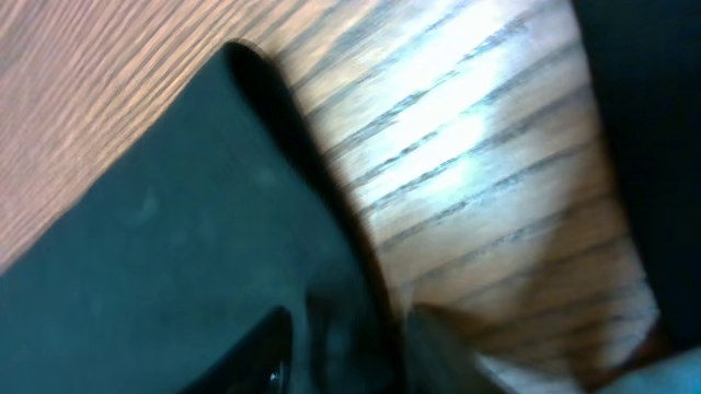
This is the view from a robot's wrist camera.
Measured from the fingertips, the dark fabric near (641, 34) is 9.0 centimeters away.
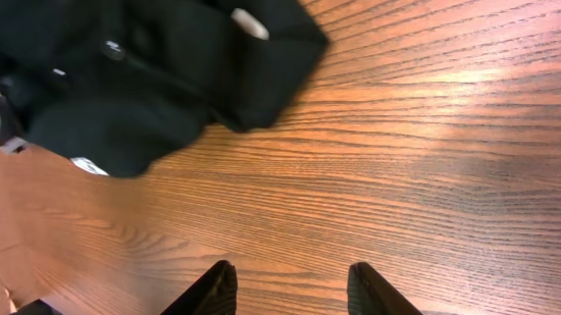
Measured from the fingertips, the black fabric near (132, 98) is 20.3 centimeters away.
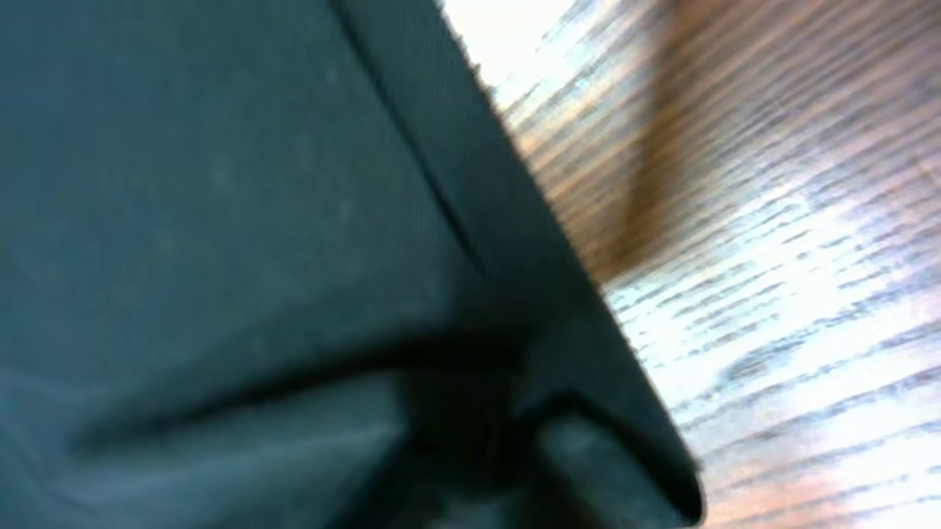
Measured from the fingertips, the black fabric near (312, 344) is 5.4 centimeters away.
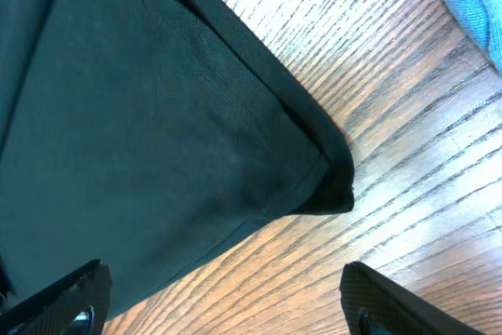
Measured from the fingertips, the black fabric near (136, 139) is 12.7 centimeters away.
